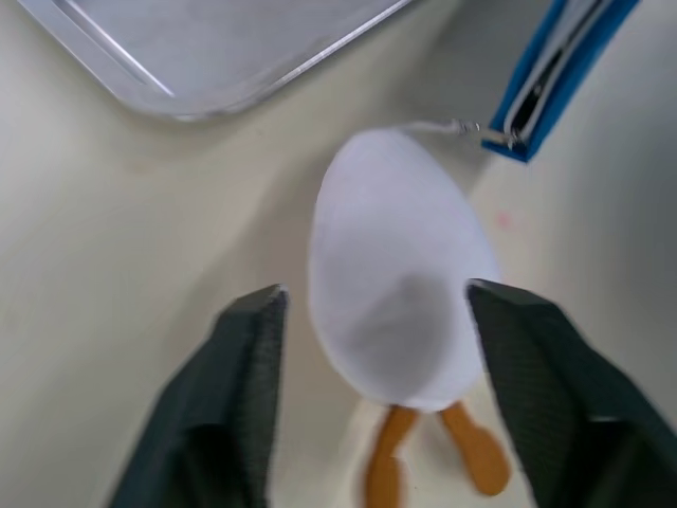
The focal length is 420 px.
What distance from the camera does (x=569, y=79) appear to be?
14.2 cm

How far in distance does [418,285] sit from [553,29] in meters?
0.10

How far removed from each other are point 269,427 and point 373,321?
46mm

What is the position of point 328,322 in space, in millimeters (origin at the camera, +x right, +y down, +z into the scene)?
(-3, 19, 111)

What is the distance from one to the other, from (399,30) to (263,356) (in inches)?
8.82

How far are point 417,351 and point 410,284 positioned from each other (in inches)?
0.73

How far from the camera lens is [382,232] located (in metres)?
0.12

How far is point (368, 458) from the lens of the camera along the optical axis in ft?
0.45

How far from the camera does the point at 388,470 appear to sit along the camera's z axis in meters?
0.14

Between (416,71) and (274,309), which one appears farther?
(416,71)

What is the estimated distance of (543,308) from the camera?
0.08 meters

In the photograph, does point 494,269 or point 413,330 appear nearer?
point 413,330

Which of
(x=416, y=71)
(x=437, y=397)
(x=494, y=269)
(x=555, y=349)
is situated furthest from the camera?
(x=416, y=71)

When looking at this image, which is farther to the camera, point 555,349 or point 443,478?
point 443,478

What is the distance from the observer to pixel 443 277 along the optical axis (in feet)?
0.40

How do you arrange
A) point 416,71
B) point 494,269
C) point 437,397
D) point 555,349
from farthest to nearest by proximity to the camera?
point 416,71, point 494,269, point 437,397, point 555,349

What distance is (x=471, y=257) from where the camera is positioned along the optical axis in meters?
0.13

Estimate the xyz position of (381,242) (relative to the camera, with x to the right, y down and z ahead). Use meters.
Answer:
(0.012, -0.003, 0.119)

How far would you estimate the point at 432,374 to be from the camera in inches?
4.37

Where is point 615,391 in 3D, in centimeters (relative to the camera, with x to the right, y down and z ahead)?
(4.1, 2.0, 6.1)

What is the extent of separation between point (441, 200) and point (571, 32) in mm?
70

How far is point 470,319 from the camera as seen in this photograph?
4.61 inches

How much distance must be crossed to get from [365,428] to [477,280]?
0.07 meters
